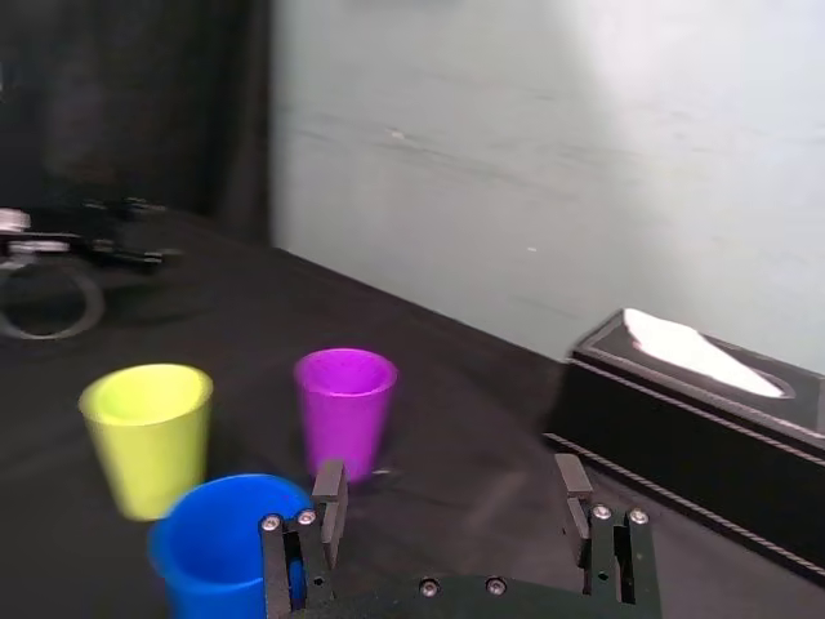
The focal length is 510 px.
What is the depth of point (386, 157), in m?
0.990
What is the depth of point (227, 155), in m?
1.029
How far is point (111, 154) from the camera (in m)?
0.860
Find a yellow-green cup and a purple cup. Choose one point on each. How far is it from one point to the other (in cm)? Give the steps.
Yellow-green cup: at (145, 432), depth ≈ 27.7 cm
Purple cup: at (344, 409), depth ≈ 33.0 cm
Difference across the image ≈ 10.3 cm
Depth difference = 33.0 - 27.7 = 5.3 cm
Distance = √(difference across the image² + depth difference²) = √(10.3² + 5.3²) = 11.6 cm
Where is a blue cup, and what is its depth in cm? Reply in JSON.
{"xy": [219, 540], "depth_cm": 25.2}
